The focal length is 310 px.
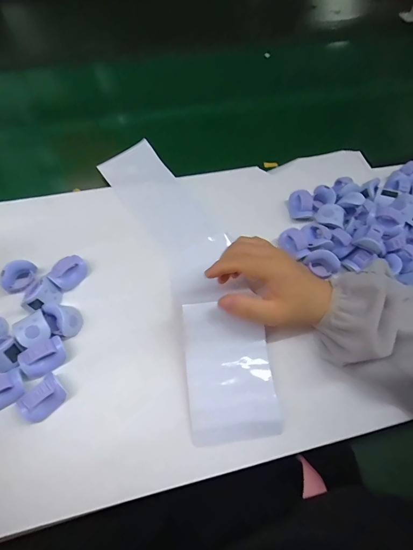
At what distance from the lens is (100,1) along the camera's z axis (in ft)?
3.378

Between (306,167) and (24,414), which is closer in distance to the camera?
(24,414)

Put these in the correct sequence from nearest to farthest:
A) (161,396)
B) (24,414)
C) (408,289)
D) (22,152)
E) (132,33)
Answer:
(24,414), (408,289), (161,396), (132,33), (22,152)

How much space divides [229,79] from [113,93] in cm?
47.9

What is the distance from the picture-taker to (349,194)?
0.411 m

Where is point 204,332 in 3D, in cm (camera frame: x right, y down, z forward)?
(-0.2, 5.8, 31.9)

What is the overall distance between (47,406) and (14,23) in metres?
1.388

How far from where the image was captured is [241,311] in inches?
11.77

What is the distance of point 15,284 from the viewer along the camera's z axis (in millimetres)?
361

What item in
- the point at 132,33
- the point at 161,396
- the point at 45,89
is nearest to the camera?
the point at 161,396

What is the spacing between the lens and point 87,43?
1.126 metres

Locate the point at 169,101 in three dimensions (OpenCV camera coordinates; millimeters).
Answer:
(-151, -711, 1284)

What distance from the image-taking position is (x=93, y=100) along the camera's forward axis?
4.137ft

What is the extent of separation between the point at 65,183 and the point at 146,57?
65.8 centimetres

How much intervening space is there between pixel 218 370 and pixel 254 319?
0.065 m

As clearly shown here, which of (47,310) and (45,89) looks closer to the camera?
(47,310)

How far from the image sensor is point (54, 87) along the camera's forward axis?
4.068ft

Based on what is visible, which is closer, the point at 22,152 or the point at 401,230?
the point at 401,230

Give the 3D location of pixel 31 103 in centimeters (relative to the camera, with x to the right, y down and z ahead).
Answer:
(-70.8, -69.5, 127.2)

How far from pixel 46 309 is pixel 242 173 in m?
0.328

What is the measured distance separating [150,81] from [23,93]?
1.697 ft

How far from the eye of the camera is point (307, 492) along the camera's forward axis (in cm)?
37.0

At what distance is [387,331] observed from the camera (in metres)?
0.289
